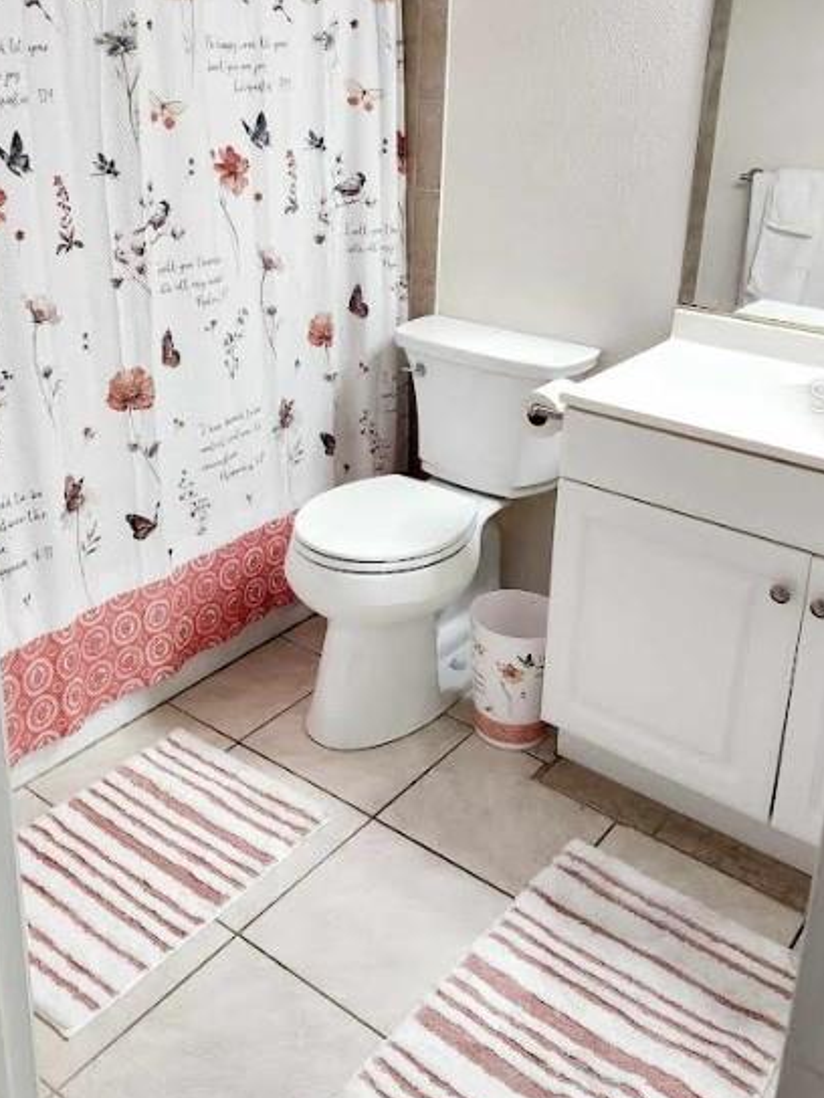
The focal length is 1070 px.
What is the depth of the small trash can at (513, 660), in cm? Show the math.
Endpoints: (509, 589), (504, 748)
Real size ≈ 33.0 cm
Apparent size = √((509 − 504)² + (748 − 589)²) = 159 px
Distance = focal length × real size ÷ apparent size = 1070 × 33.0 ÷ 159 = 222.1 cm
